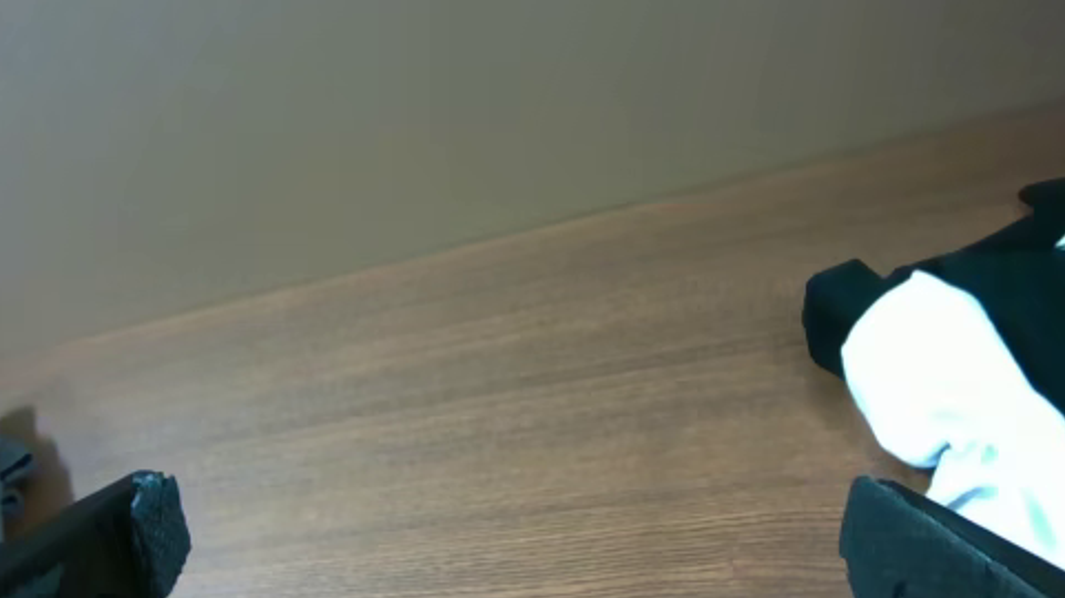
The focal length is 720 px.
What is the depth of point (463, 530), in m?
0.351
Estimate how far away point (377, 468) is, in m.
0.417
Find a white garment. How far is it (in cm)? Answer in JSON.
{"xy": [959, 417], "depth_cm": 28.3}
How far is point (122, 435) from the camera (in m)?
0.547
